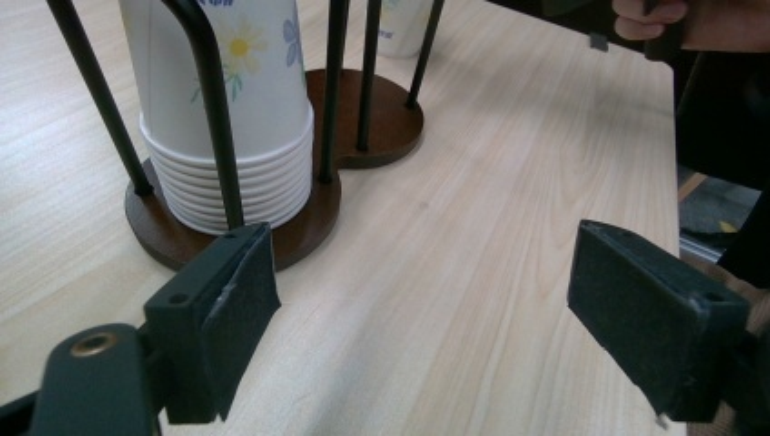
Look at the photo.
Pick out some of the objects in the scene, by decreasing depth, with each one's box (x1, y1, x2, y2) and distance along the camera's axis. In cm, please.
- brown wooden cup holder: [125, 69, 423, 271], 26.4 cm
- white paper cup: [120, 0, 311, 160], 13.1 cm

